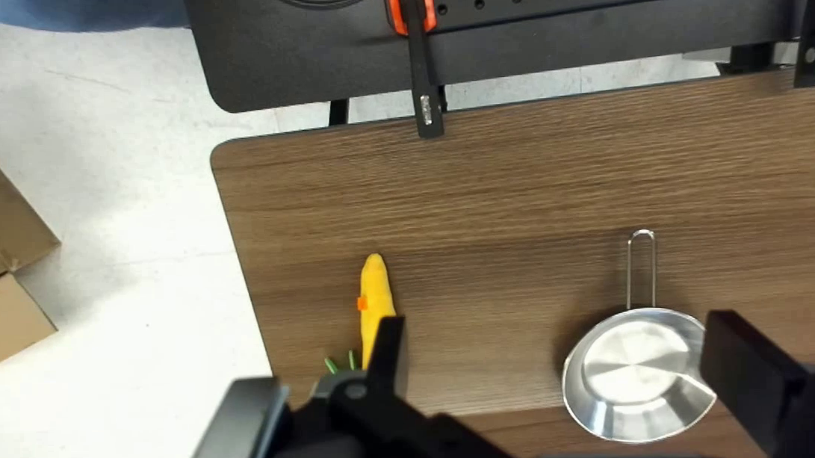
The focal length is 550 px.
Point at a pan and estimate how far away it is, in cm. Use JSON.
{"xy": [634, 366], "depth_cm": 48.5}
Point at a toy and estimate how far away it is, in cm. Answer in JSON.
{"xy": [376, 299], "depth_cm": 43.0}
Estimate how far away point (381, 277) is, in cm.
43.4
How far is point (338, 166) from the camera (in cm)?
42.2
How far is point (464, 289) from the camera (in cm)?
46.5
